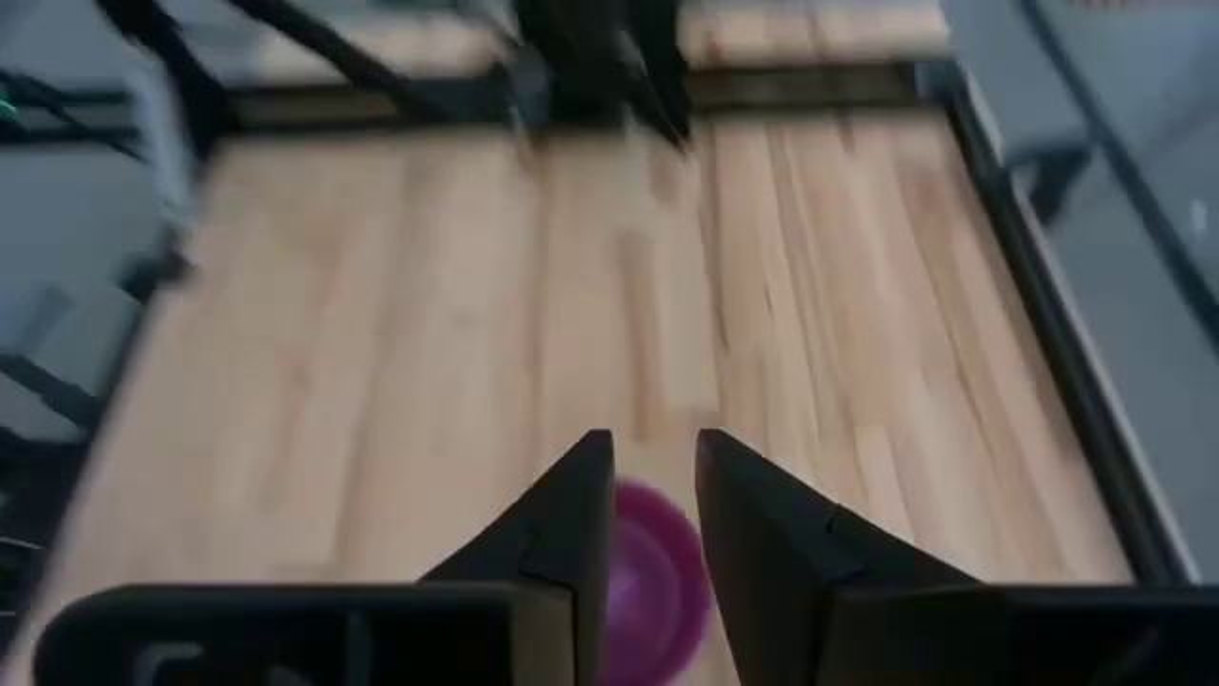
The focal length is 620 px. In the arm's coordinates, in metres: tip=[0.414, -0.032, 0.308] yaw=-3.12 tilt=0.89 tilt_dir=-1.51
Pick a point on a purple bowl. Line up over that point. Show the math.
Purple bowl: at (658, 597)
Spot straight below the gripper: (648, 626)
Gap right in the image ~ 0.005 m
Gap up in the image ~ 0.016 m
Image right, in the arm's axes = (cos(yaw), sin(yaw)) = (cos(-3.12), sin(-3.12)) = (-1.000, -0.022)
Image up, in the arm's axes = (-sin(yaw), cos(yaw)) = (0.022, -1.000)
Move = gap right * image right + gap up * image up = 0.005 * (-1.000, -0.022) + 0.016 * (0.022, -1.000) = (-0.005, -0.016) m
Goal = tip + move = (0.414, -0.032) + (-0.005, -0.016) = (0.409, -0.048) m
Distance to move = sqrt((-0.005)**2 + (-0.016)**2) = 0.017 m
Lined up already (within 0.02 m)? 0.017 < 0.02, so yes
